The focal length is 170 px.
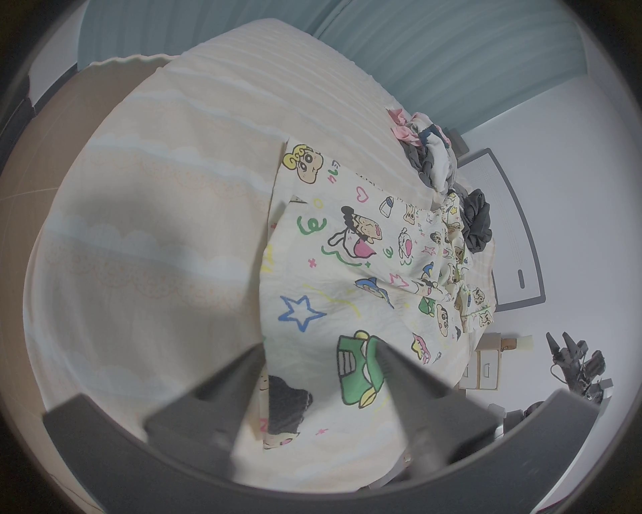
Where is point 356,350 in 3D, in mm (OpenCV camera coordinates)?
(20, 53, 89)

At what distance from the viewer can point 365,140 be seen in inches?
11.04

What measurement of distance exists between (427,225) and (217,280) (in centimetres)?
35.2

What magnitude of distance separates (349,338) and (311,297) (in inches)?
1.29

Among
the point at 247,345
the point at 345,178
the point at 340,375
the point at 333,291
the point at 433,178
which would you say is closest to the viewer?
the point at 340,375

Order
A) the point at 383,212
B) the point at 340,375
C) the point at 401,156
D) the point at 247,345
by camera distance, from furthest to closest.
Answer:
the point at 401,156
the point at 383,212
the point at 247,345
the point at 340,375

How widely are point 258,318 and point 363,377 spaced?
0.239 ft

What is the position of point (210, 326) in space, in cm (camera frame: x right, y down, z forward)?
(-6.4, 4.1, 8.7)

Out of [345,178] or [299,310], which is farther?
[345,178]

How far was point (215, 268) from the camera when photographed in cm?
9.9

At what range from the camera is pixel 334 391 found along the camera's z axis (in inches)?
2.74

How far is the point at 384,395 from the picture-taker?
0.290ft

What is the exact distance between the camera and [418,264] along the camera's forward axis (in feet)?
0.75

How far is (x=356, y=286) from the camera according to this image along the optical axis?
13.4 cm

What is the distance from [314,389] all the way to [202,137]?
0.643 feet

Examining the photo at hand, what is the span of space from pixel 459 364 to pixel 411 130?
2.258ft

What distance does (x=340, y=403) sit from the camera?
7.0cm

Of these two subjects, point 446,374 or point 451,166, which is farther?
point 451,166

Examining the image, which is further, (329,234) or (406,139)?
(406,139)

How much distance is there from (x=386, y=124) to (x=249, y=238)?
1.750ft

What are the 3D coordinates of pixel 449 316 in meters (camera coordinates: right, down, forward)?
(0.219, 0.101, 0.243)

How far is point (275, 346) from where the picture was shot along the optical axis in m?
0.07

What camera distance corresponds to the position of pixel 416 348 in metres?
0.11
